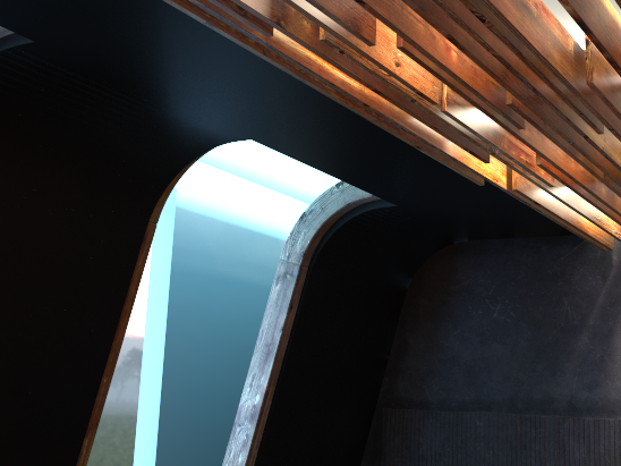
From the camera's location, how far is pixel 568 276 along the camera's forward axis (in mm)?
7547

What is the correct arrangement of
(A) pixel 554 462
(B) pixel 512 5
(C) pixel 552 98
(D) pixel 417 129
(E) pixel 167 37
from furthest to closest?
(A) pixel 554 462 > (D) pixel 417 129 > (C) pixel 552 98 > (E) pixel 167 37 > (B) pixel 512 5

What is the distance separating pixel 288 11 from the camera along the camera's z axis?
130 inches

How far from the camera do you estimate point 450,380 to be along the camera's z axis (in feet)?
25.9

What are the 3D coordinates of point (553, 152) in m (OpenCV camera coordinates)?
(1.19, -0.40, 4.88)

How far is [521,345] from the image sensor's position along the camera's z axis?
7642 mm

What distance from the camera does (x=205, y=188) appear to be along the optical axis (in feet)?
25.9

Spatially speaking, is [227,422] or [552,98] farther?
[227,422]

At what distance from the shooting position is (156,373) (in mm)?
7368

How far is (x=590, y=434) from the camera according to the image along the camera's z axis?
23.8ft

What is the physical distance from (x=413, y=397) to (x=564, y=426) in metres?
1.22

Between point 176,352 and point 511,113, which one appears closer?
point 511,113

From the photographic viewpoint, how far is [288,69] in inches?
145

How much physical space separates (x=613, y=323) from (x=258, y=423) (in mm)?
2673

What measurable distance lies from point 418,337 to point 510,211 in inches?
69.3

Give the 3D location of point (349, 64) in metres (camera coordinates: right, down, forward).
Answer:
(0.15, -0.63, 3.67)

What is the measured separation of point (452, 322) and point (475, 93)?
4.32m

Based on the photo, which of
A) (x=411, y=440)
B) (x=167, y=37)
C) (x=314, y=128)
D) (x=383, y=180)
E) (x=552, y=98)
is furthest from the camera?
(x=411, y=440)

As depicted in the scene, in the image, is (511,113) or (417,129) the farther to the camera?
(417,129)

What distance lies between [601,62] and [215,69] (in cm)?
154

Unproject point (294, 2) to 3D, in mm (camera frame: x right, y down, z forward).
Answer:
(-51, -719, 3061)

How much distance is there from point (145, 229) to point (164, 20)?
2.00 m

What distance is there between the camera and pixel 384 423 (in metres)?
8.09
